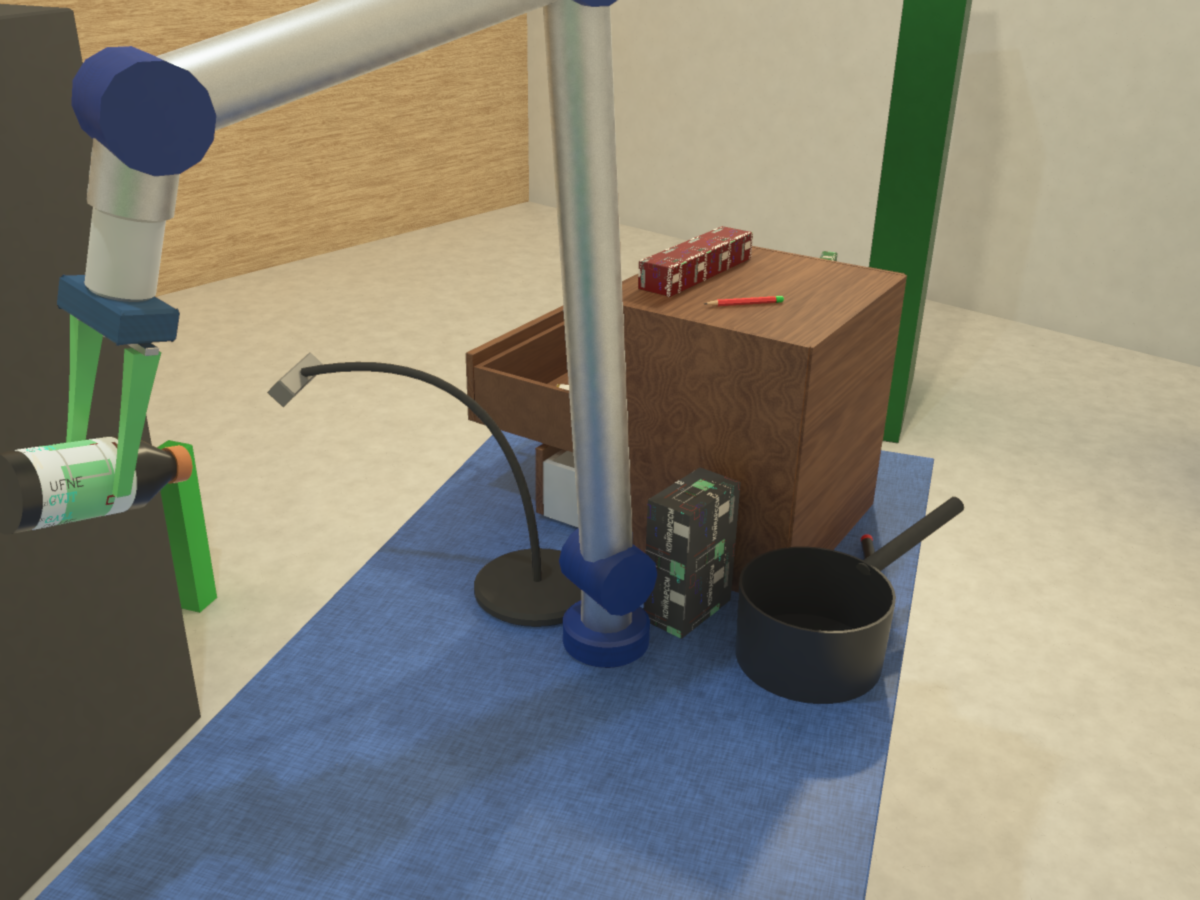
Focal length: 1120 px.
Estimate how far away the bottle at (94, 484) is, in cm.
85.8
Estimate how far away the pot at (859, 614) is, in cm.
133.2
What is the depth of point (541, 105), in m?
5.781
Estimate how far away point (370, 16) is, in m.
0.826
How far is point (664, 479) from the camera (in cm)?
138.5
